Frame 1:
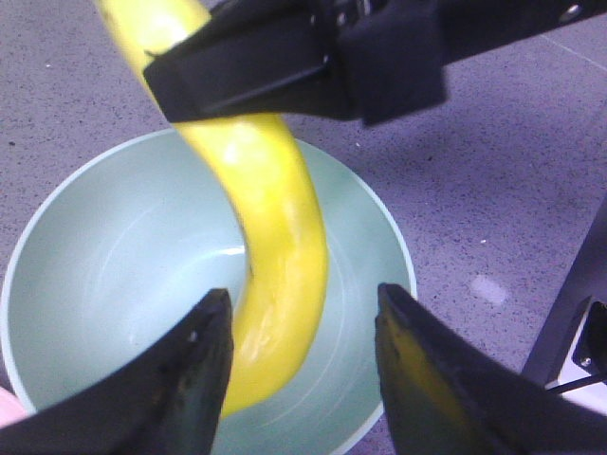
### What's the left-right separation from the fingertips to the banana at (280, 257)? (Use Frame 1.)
Left: 0.3 inches.

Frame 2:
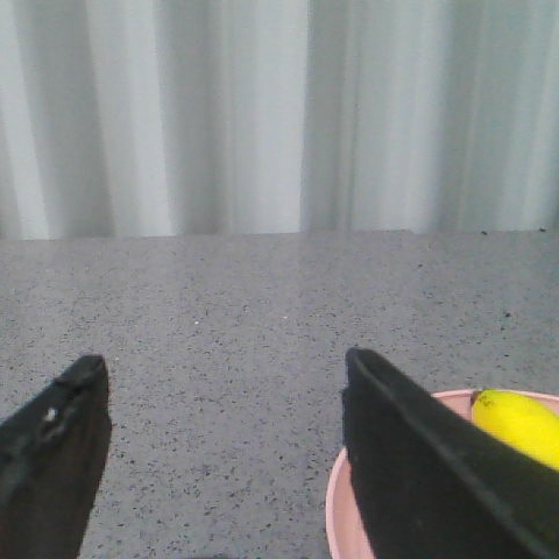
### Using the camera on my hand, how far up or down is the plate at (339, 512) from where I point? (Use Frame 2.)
Down: 5.3 inches.

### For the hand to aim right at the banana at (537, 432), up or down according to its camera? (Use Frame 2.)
Down.

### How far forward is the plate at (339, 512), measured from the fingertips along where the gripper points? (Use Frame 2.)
4.4 inches.

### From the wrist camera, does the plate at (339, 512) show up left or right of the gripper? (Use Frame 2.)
Right.

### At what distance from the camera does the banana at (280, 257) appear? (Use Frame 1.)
6.6 inches.

